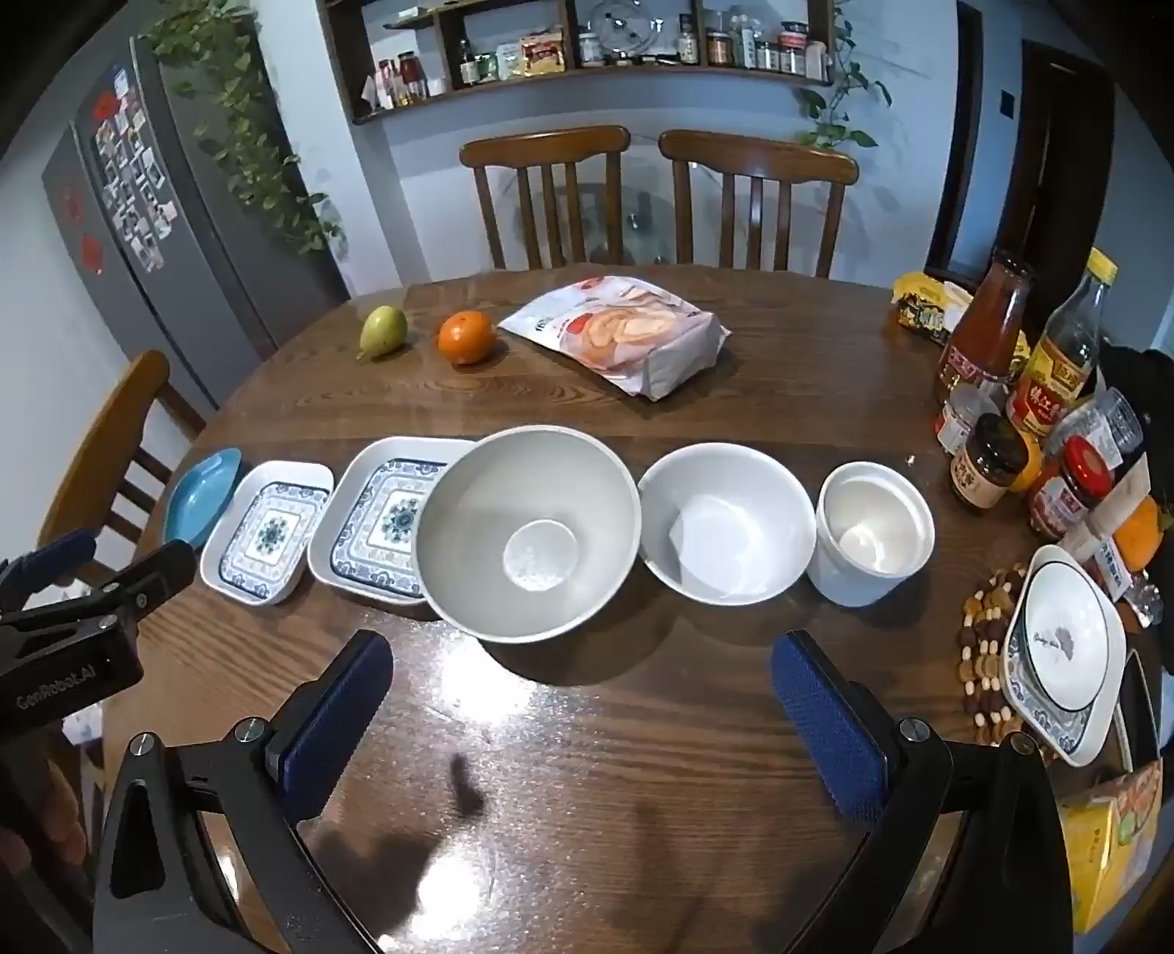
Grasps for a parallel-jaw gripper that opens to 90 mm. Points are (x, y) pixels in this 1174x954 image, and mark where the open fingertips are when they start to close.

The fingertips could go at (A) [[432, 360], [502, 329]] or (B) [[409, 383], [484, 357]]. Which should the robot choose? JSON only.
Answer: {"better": "A", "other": "misses"}

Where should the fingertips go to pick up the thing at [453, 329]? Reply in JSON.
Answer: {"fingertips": [[431, 355], [504, 333]]}

